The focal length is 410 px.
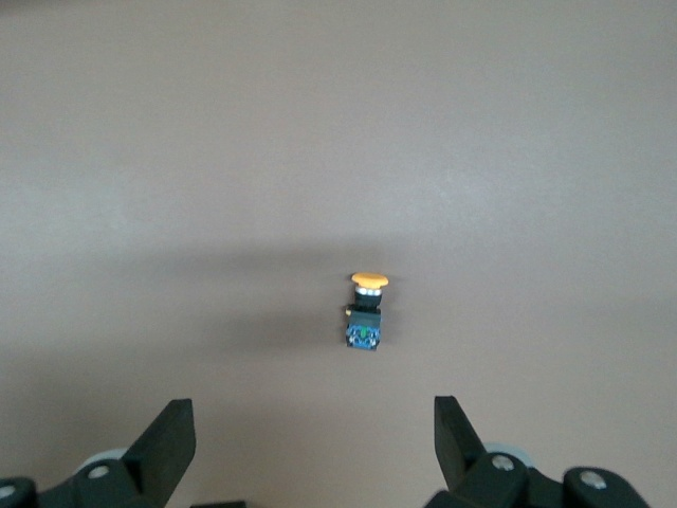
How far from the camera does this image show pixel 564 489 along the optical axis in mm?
98

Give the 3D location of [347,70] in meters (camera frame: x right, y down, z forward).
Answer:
(0.007, -0.198, 0.436)

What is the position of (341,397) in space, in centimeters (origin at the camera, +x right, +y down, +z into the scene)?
(0.0, 16.2, 46.8)

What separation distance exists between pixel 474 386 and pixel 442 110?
0.997 feet

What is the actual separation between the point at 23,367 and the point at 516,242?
597 millimetres

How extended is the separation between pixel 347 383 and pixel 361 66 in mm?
349

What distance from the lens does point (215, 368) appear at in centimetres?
47.6

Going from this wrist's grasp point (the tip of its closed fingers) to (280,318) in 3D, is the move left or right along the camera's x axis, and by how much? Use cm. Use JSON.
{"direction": "left", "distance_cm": 5.8}

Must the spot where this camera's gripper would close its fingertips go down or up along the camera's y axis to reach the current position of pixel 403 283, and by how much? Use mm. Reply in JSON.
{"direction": "up", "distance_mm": 30}

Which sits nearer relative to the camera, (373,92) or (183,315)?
(373,92)

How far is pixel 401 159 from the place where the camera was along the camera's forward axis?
1.444 ft

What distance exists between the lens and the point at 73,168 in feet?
1.54

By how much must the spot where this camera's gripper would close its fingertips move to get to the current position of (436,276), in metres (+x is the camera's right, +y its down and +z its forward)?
(0.115, -0.037, 0.285)

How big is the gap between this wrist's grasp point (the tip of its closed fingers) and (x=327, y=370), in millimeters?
311

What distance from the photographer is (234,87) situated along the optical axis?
447mm

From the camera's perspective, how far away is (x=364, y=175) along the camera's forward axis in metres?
0.45

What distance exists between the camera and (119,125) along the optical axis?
1.511 ft

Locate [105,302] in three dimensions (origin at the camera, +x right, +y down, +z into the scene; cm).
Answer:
(-27.8, 5.5, 48.0)

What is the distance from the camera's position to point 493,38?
0.42 meters

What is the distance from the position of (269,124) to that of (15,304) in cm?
37.5

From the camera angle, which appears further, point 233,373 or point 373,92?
point 233,373

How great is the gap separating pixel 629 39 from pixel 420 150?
0.24m

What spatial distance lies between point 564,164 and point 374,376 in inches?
12.06

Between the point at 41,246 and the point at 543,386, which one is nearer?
the point at 543,386

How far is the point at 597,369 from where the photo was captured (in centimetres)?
44.3
